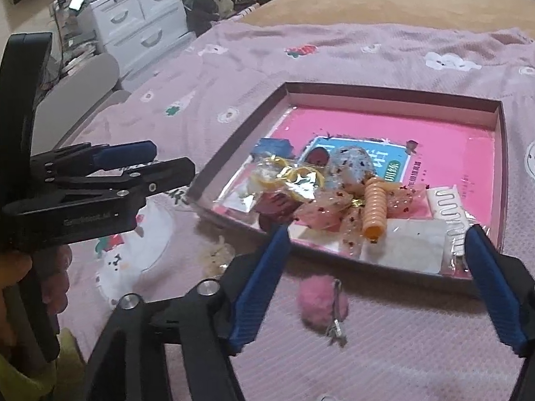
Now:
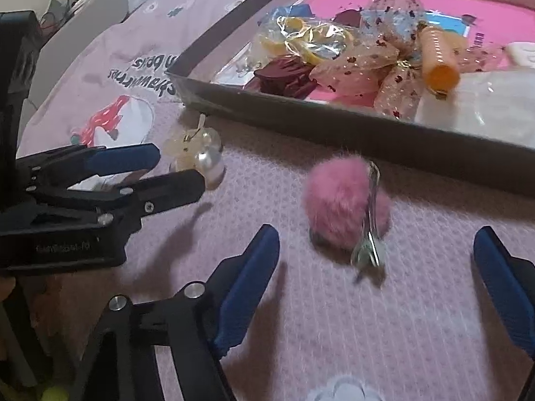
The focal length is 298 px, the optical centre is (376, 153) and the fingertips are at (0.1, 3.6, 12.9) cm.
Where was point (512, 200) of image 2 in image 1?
[425, 295]
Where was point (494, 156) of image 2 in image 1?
[407, 276]
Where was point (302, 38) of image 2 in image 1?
[285, 179]
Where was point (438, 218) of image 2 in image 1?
[378, 308]
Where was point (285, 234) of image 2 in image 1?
[286, 318]
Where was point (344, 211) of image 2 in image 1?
[320, 308]
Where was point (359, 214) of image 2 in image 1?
[329, 310]
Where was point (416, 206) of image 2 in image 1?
[364, 301]
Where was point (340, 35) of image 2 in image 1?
[313, 175]
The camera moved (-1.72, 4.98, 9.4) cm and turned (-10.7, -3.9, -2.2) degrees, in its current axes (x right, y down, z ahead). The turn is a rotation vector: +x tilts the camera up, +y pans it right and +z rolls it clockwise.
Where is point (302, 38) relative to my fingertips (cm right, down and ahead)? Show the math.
Match in image 1: (285, 179)
Lens distortion: too large to triangulate
Estimated depth ≈ 19.5 cm
Right of the camera ≈ -5.3 cm
Down from the camera ≈ -8.1 cm
Offset = (right, down, depth) − fingertips = (-5.3, -8.1, 19.5) − (0.1, 3.6, 12.9) = (-5.4, -11.7, 6.6) cm
Would closing now pinch that exact spot? no
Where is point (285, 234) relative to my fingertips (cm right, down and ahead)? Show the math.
Match in image 1: (286, 318)
Lens distortion: too large to triangulate
Estimated depth ≈ 13.7 cm
Right of the camera ≈ -4.5 cm
Down from the camera ≈ 4.0 cm
Offset = (right, down, depth) − fingertips = (-4.5, 4.0, 13.7) − (0.1, 3.6, 12.9) = (-4.6, 0.4, 0.8) cm
Would closing now pinch that exact spot? maybe
